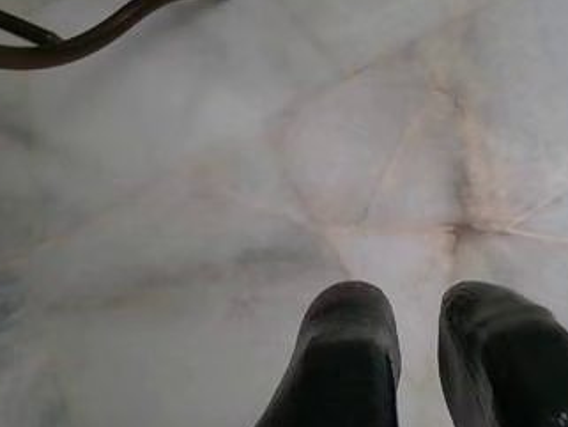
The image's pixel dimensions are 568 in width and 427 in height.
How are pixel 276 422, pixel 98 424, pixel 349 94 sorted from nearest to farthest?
pixel 276 422 → pixel 98 424 → pixel 349 94

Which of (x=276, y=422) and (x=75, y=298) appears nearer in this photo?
(x=276, y=422)

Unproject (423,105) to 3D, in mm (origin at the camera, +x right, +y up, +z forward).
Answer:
(155, 119, 784)

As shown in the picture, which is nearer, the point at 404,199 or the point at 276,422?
the point at 276,422

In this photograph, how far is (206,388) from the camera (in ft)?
2.32

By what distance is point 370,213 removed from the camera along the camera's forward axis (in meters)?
0.74

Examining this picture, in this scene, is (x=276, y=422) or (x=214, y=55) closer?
(x=276, y=422)

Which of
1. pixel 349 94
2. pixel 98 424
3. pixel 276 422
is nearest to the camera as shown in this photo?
pixel 276 422

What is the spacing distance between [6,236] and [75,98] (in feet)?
0.60

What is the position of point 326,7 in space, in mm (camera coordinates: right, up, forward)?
(52, 242, 857)

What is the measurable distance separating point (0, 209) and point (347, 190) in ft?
1.33

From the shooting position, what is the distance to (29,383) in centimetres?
74.7

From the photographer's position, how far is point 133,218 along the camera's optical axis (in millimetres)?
807

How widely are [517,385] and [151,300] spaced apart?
71.6cm

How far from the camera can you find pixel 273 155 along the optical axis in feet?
2.61

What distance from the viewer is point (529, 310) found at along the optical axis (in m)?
0.08

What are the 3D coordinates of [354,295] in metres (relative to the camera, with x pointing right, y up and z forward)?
(0.009, -0.011, 0.091)

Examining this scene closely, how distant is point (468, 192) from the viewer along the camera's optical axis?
28.86 inches

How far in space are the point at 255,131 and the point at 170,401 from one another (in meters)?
0.31

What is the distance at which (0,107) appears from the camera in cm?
89.6

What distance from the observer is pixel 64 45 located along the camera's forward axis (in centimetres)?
73.3

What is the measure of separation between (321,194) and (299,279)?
97 millimetres

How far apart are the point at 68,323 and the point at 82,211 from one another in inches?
5.18
